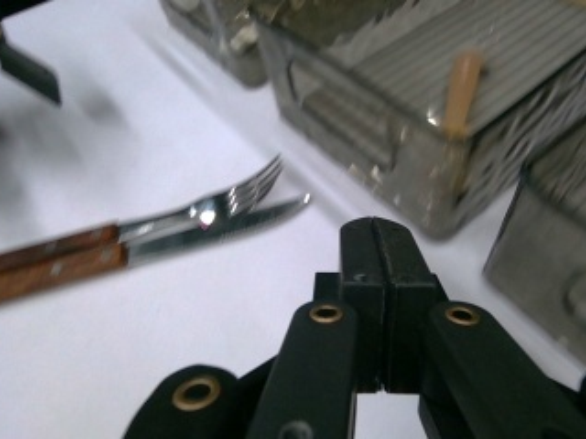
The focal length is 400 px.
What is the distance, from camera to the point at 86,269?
0.742 ft

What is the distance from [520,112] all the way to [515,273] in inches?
2.61

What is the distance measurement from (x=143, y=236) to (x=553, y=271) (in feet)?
0.678

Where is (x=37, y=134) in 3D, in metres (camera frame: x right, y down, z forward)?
(-0.195, -0.065, 0.323)

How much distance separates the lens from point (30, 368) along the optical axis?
211 millimetres

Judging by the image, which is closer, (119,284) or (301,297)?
(301,297)

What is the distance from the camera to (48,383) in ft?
0.671

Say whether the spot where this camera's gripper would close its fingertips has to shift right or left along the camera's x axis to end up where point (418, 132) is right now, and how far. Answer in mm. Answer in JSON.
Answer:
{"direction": "right", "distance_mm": 31}

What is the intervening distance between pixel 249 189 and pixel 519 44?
22.4cm

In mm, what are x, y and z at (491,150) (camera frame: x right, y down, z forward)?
(83, -29, 159)

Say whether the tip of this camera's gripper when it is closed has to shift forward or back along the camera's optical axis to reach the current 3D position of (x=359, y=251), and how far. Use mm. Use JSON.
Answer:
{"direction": "back", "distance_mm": 26}

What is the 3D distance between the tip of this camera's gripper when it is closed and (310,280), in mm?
99

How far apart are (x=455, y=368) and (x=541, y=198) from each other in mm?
94

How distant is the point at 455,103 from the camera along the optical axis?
24.7 centimetres

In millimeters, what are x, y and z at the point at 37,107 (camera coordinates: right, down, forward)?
(-208, -92, 345)

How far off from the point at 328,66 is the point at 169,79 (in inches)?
7.73

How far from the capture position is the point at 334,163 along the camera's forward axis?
0.805 feet

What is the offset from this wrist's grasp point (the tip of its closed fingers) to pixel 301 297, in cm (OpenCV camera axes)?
(-1.5, 3.3, 9.0)

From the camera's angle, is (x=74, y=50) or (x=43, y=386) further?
(x=74, y=50)

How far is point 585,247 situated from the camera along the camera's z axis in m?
0.119

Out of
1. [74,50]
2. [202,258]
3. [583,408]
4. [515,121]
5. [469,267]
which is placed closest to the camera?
[583,408]

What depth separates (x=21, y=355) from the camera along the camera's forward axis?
0.711 ft

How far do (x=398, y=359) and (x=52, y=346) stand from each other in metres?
0.206

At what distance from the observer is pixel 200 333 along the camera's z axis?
202mm

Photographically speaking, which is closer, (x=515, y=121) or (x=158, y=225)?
(x=515, y=121)

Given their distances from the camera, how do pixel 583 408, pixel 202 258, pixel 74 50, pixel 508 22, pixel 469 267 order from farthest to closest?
pixel 74 50
pixel 508 22
pixel 202 258
pixel 469 267
pixel 583 408

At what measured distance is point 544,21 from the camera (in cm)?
28.7
